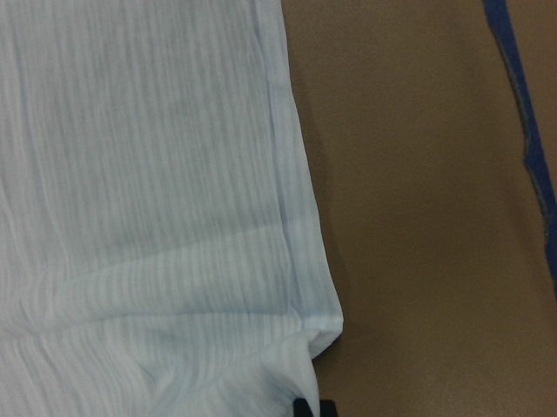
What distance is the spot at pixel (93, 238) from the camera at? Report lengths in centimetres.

around 19.4 centimetres

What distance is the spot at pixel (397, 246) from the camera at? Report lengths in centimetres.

around 18.5 centimetres

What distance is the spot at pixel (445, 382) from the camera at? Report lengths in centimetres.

around 18.6 centimetres

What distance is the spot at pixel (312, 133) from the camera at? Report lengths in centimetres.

around 18.5 centimetres

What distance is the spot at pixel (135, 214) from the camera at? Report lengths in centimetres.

around 19.3 centimetres

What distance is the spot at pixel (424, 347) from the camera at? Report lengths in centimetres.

around 18.6 centimetres

